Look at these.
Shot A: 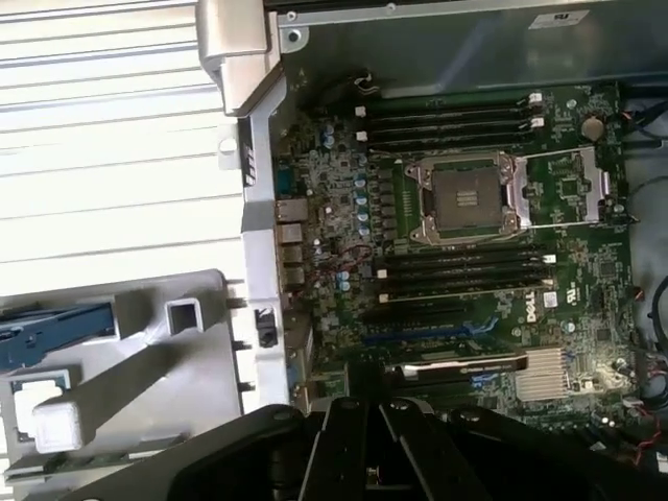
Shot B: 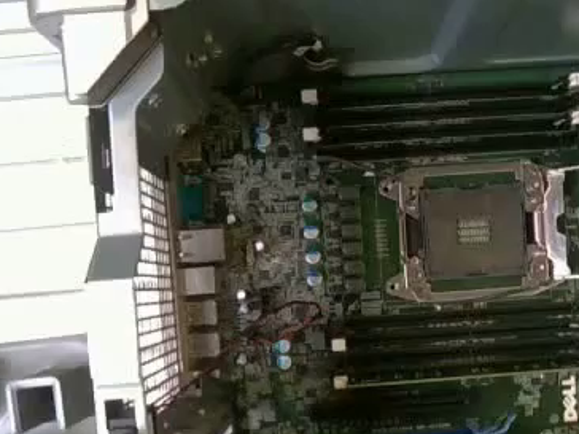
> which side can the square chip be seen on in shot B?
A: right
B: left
A: right
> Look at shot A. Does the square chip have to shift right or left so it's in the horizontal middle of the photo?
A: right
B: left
B: left
